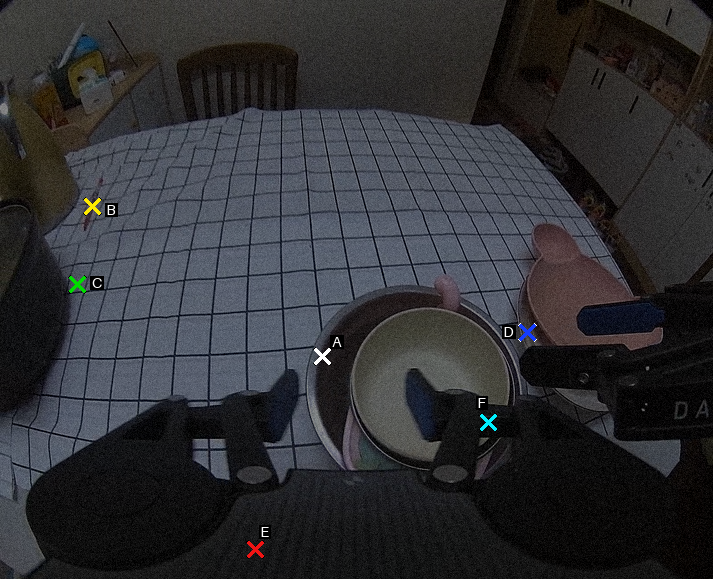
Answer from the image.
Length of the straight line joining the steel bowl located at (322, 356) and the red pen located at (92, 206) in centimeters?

50.4 cm

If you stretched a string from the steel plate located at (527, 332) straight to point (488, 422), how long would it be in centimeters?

29.9 cm

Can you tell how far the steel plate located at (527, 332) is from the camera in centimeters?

34.2 cm

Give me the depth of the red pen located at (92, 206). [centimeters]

44.0 cm

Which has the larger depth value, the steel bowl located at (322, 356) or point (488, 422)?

the steel bowl located at (322, 356)

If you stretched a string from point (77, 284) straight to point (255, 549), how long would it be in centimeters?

49.2 cm

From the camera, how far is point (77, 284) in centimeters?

35.6 cm

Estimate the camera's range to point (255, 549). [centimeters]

4.0 cm

